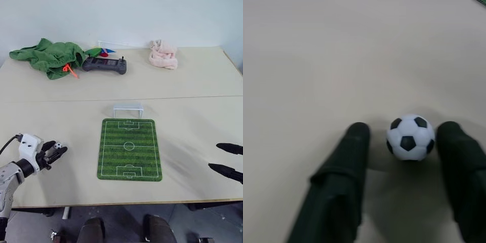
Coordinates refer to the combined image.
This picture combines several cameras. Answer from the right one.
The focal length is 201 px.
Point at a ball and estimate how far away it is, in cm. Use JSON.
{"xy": [410, 138], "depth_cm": 8.9}
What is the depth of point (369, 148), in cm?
10.0
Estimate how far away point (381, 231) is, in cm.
8.0
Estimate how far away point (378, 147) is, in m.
0.10
